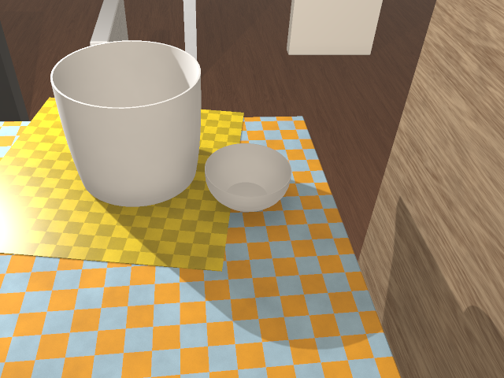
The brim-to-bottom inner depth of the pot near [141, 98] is 16.9 cm.
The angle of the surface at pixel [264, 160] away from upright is 19°.
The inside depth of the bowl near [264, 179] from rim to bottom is 5.3 cm.
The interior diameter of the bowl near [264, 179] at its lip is 12.4 cm.
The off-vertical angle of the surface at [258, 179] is 54°.
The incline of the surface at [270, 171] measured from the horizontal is 54°.
